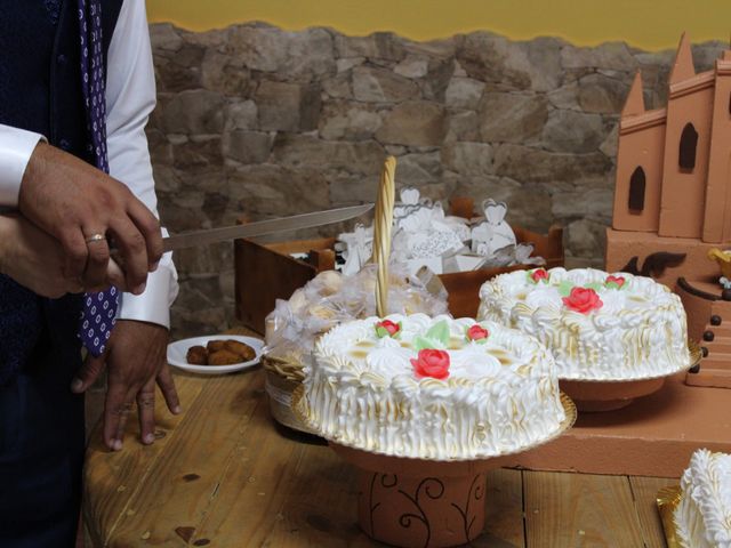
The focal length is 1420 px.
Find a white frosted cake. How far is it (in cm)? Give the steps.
Position in the image: (432, 387)
Edges: (304, 383), (557, 394)
Apparent size = sqrt((557 - 304)^2 + (394 - 383)^2) = 253 px
Physical size ≈ 25.6 cm
Depth = focal length * physical size / apparent size = 1420 * 25.6 / 253 = 143.7 cm
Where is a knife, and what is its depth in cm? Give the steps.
Position in the image: (263, 226)
Edges: (162, 242), (372, 208)
Apparent size = sqrt((372 - 162)^2 + (242 - 208)^2) = 213 px
Physical size ≈ 22.4 cm
Depth = focal length * physical size / apparent size = 1420 * 22.4 / 213 = 149.3 cm
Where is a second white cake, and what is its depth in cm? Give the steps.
Position in the image: (593, 321)
Edges: (481, 291), (687, 344)
Apparent size = sqrt((687 - 481)^2 + (344 - 291)^2) = 213 px
Physical size ≈ 24.8 cm
Depth = focal length * physical size / apparent size = 1420 * 24.8 / 213 = 165.3 cm
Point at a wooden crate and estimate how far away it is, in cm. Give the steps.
Position in the image: (294, 273)
Edges: (237, 280), (561, 262)
Apparent size = sqrt((561 - 237)^2 + (280 - 262)^2) = 324 px
Physical size ≈ 48.5 cm
Depth = focal length * physical size / apparent size = 1420 * 48.5 / 324 = 212.6 cm
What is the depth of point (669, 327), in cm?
165.0
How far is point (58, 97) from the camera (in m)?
1.64
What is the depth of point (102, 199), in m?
1.35
